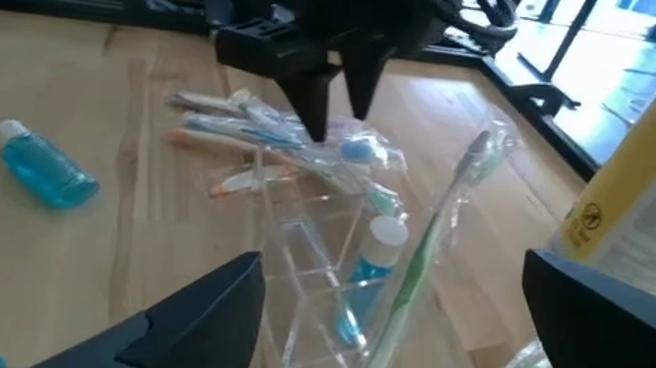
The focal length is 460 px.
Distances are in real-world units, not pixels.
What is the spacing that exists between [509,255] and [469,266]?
1.95 inches

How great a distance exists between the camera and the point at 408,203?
0.429 m

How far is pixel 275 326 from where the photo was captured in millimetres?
297

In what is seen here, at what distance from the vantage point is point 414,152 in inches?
19.65

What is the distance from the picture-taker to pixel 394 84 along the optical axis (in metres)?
0.617

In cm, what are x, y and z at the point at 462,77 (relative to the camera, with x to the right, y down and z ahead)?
(20.9, -16.5, 69.5)

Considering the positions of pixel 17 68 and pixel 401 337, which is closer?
pixel 401 337

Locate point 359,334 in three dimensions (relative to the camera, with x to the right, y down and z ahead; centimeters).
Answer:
(2.1, 10.1, 30.4)

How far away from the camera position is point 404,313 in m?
0.248

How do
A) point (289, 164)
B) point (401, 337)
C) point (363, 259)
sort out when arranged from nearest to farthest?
1. point (363, 259)
2. point (401, 337)
3. point (289, 164)

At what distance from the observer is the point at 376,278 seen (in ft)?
0.862

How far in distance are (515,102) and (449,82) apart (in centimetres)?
10.0

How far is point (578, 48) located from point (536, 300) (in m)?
4.564

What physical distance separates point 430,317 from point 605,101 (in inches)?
140.34

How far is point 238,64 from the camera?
27.4cm

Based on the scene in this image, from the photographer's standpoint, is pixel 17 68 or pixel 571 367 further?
pixel 17 68

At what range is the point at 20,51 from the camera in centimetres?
46.9

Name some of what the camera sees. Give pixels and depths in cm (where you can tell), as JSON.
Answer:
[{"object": "teal tube", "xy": [371, 262], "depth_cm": 25.8}, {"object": "green toothbrush", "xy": [424, 273]}]
